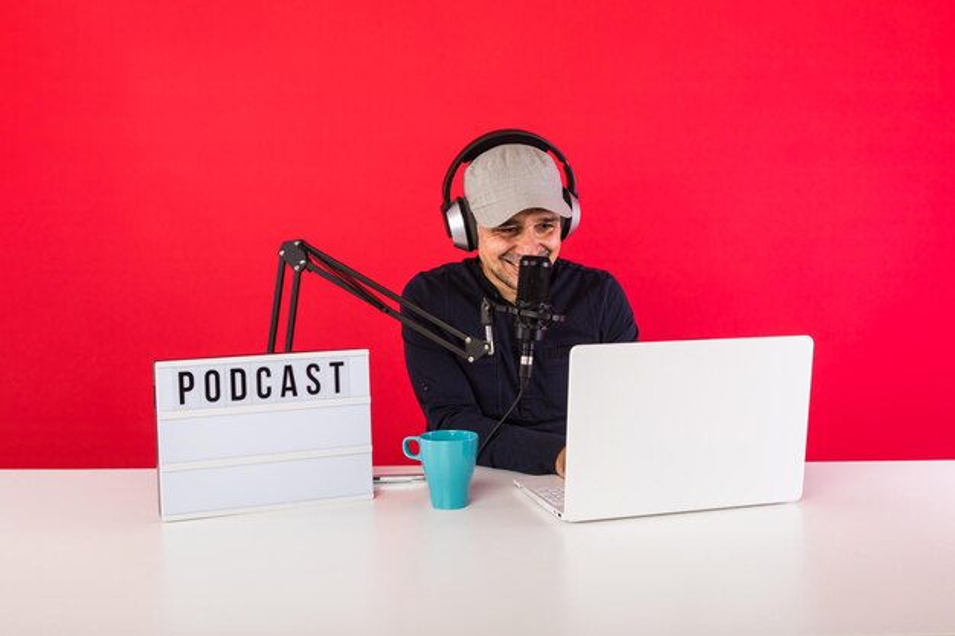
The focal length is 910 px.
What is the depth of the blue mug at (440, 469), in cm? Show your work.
Opposite edges: (439, 429), (439, 509)
Actual size parallel to the image plane ≈ 11.6 cm
Size in the image = 509 - 429 = 80 px
Depth = focal length * actual size / size in the image = 910 * 11.6 / 80 = 131.9 cm
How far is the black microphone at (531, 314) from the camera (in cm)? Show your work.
Opposite edges: (527, 256), (526, 386)
Actual size parallel to the image plane ≈ 19.3 cm
Size in the image = sqrt((527 - 526)^2 + (386 - 256)^2) = 130 px
Depth = focal length * actual size / size in the image = 910 * 19.3 / 130 = 135.1 cm
